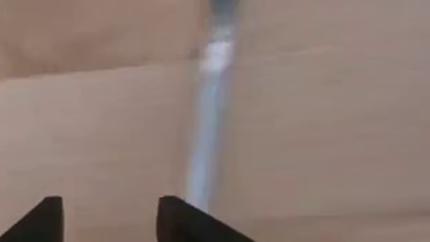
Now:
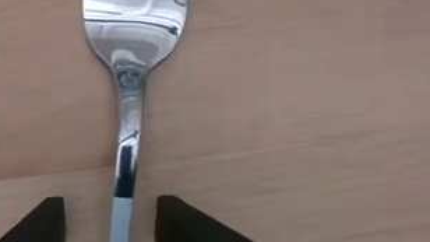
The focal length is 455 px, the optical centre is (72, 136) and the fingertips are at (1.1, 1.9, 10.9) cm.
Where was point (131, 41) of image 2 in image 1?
out of view
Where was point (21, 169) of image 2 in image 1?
[116, 61]
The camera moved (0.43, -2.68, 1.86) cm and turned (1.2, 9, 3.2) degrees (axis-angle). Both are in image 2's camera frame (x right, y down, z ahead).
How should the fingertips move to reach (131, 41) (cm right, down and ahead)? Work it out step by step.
Same point in image 1: out of view, so can't triangulate
Estimated depth: about 10.9 cm
Right of the camera = (x - centre x) * depth / focal length = (131 - 72) * 10.9 / 455 = 1.4 cm
Down from the camera = (y - centre y) * depth / focal length = (41 - 136) * 10.9 / 455 = -2.3 cm
From the fingertips = (right, down, depth) - fingertips = (1.4, -2.3, 10.9) - (1.1, 1.9, 10.9) = (0.3, -4.2, 0.0) cm
Would the fingertips close on that exact spot? no
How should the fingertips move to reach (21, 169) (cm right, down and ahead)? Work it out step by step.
Same point in image 1: (116, 61)
Lens distortion: small
Corrected for the turn = (116, 61) rotated by (-1.2, -9, -3.2) degrees = (40, 71)
Shift in y = 71 - 169 = -98 px
Pixels from centre = 71 - 136 = -65 px
Depth = (focal length * move down - pixels from centre * move ahead) / shift = (455 * (-2.68) - (-65) * 1.86) / (-98) = (-1219.4 - (-120.9)) / (-98) = -1098.5 / (-98) = 11.2 cm
Right of the camera = (x - centre x) * depth / focal length = (21 - 72) * 11.2 / 455 = -1.3 cm
Down from the camera = (y - centre y) * depth / focal length = (169 - 136) * 11.2 / 455 = 0.8 cm
From the fingertips = (right, down, depth) - fingertips = (-1.3, 0.8, 11.2) - (1.1, 1.9, 10.9) = (-2.4, -1.1, 0.3) cm
Would the fingertips close on that exact spot? maybe
